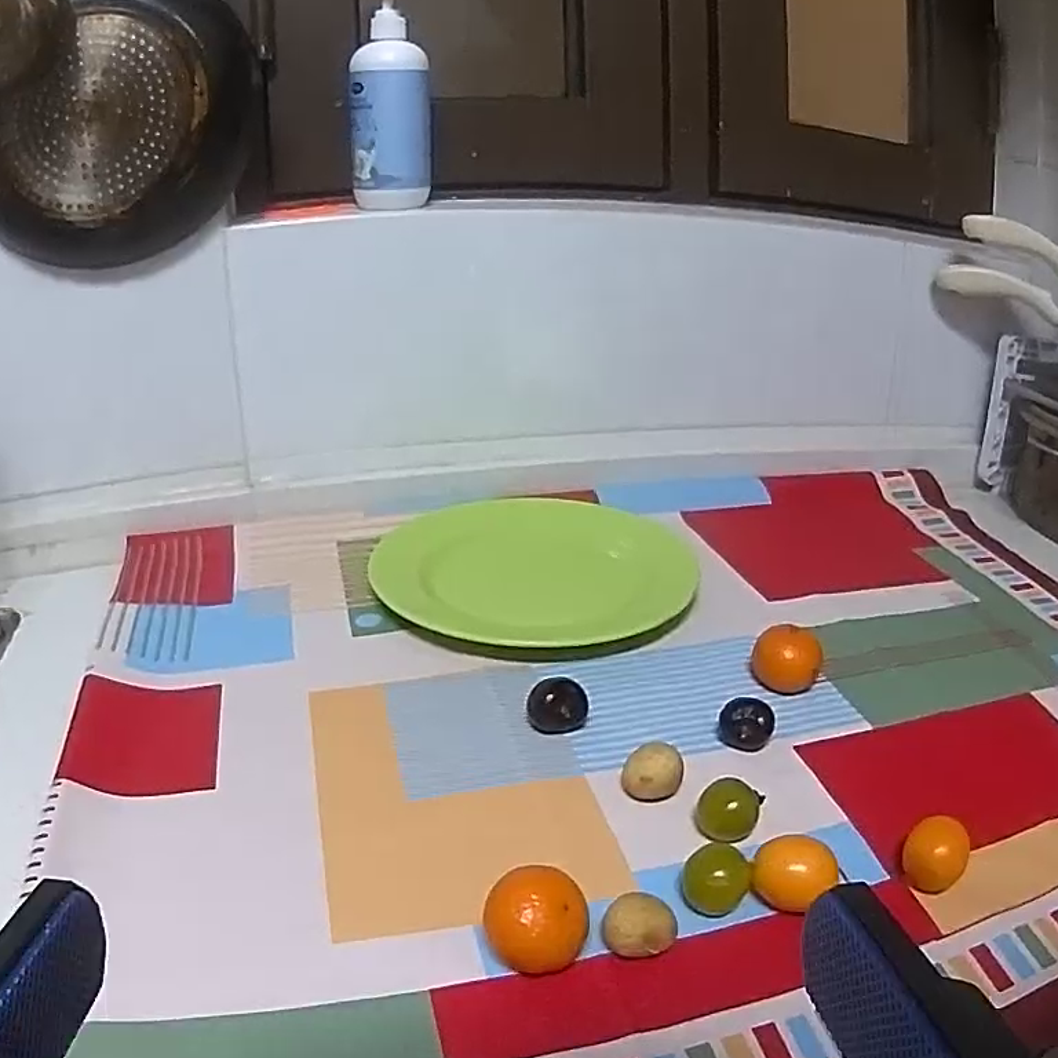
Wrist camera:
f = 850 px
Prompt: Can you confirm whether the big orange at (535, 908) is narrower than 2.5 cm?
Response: No.

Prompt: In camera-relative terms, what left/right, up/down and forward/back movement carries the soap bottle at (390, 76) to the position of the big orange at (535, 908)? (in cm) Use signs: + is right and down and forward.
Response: (7, 50, -22)

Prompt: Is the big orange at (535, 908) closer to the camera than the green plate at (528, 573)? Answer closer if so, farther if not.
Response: closer

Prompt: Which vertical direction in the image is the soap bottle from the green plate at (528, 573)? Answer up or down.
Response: up

